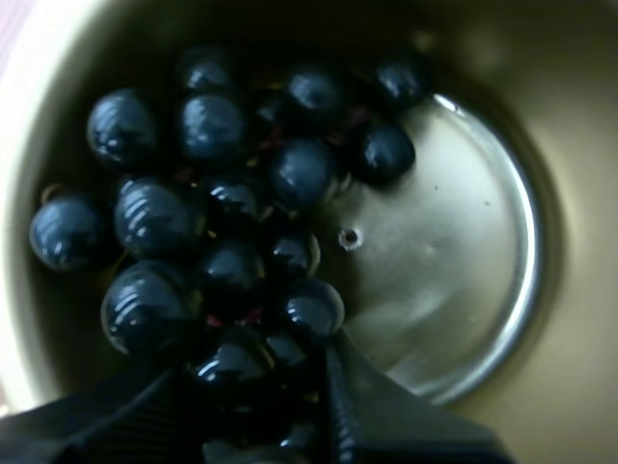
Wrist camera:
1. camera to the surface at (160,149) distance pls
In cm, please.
Close to 9.2 cm.
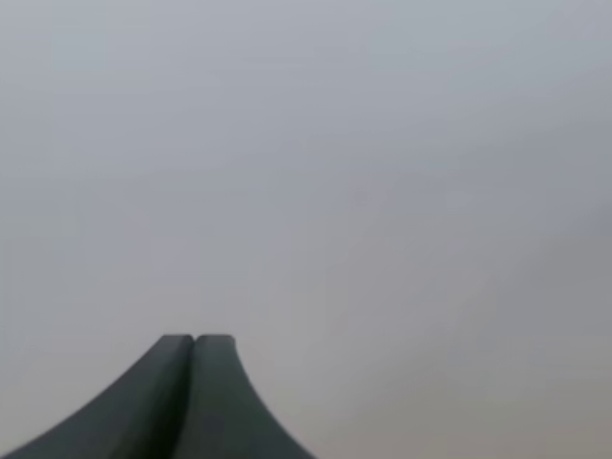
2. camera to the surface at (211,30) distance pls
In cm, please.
Close to 31.1 cm.
